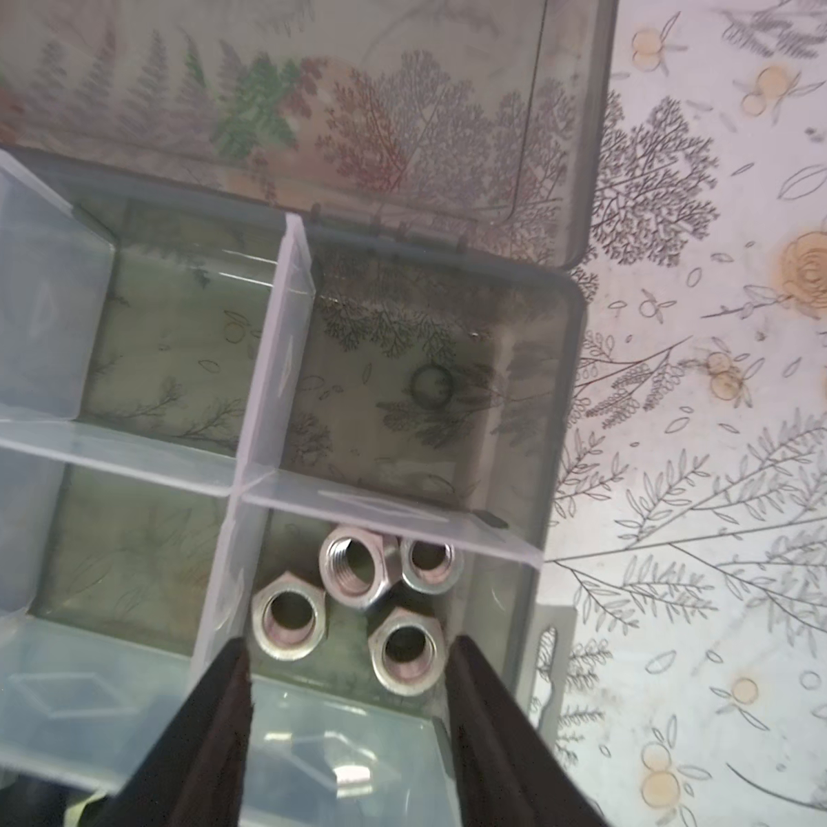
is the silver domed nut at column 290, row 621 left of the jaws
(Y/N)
Y

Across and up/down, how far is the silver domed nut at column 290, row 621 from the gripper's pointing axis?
1.9 cm to the left, 4.6 cm down

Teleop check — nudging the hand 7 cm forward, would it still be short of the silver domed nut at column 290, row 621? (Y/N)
N

